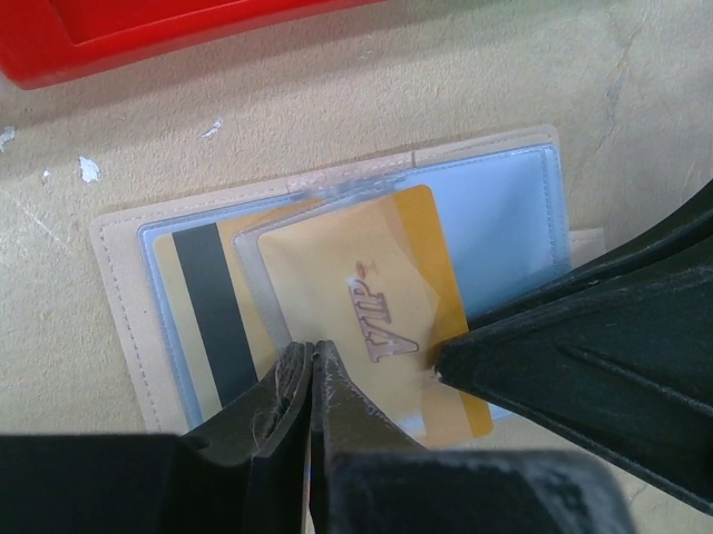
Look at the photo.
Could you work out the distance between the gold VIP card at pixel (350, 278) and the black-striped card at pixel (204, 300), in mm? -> Roughly 46 mm in a straight line.
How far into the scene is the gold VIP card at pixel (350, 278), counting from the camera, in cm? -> I'd say 15.0 cm.
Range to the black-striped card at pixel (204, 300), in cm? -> The black-striped card at pixel (204, 300) sits about 14.5 cm away.
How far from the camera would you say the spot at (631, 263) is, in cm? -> Close to 13.7 cm.
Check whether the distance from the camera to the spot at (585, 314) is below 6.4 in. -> yes
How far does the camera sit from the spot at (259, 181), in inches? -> Depth: 5.8 in.
